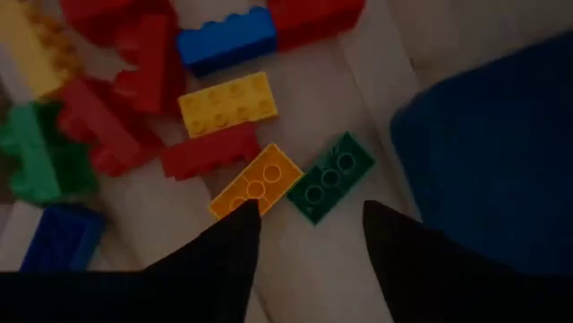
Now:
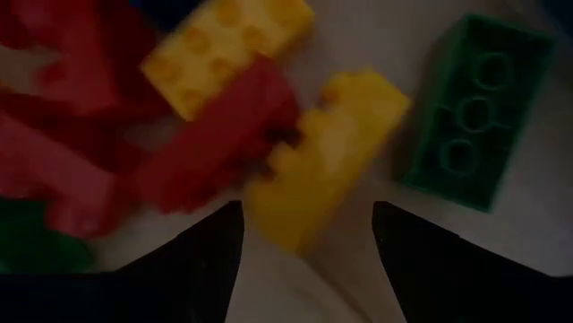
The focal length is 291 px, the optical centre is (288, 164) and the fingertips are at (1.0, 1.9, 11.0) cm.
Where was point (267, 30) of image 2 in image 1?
[252, 111]
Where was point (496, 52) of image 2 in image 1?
[351, 154]
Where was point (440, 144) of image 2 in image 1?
[309, 184]
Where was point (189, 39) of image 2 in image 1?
[210, 96]
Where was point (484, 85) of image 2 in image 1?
[340, 167]
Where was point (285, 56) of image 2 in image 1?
[258, 122]
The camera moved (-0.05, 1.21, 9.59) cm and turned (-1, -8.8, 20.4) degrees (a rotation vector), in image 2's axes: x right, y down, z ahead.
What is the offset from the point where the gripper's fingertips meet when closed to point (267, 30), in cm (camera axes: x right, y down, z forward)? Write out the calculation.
Same point in image 1: (252, 111)
Lens distortion: small
Corrected for the turn = (252, 111) rotated by (1, 8.8, -20.4) degrees = (279, 114)
Disparity in y = 114 − 30 = 84 px
Pixels from centre = 114 − 164 = -50 px
Depth = (focal length × move down − pixels from centre × move ahead) ÷ disparity = (291 × 1.21 − (-50) × 9.59) ÷ 84 = (352.11 − (-479.5)) ÷ 84 = 831.61 ÷ 84 = 9.9 cm
Right of the camera = (x − centre x) × depth ÷ focal length = (267 − 288) × 9.9 ÷ 291 = -0.7 cm
Down from the camera = (y − centre y) × depth ÷ focal length = (30 − 164) × 9.9 ÷ 291 = -4.6 cm
From the fingertips = (right, down, depth) − fingertips = (-0.7, -4.6, 9.9) − (1.0, 1.9, 11.0) = (-1.7, -6.5, -1.1) cm
Between the fingers? no
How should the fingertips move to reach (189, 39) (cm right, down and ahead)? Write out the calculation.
Same point in image 1: (210, 96)
Lens distortion: small
Corrected for the turn = (210, 96) rotated by (1, 8.8, -20.4) degrees = (236, 116)
Disparity in y = 116 − 39 = 77 px
Pixels from centre = 116 − 164 = -48 px
Depth = (focal length × move down − pixels from centre × move ahead) ÷ disparity = (291 × 1.21 − (-48) × 9.59) ÷ 77 = (352.11 − (-460.32)) ÷ 77 = 812.43 ÷ 77 = 10.6 cm
Right of the camera = (x − centre x) × depth ÷ focal length = (189 − 288) × 10.6 ÷ 291 = -3.6 cm
Down from the camera = (y − centre y) × depth ÷ focal length = (39 − 164) × 10.6 ÷ 291 = -4.6 cm
From the fingertips = (right, down, depth) − fingertips = (-3.6, -4.6, 10.6) − (1.0, 1.9, 11.0) = (-4.6, -6.5, -0.4) cm
Between the fingers? no
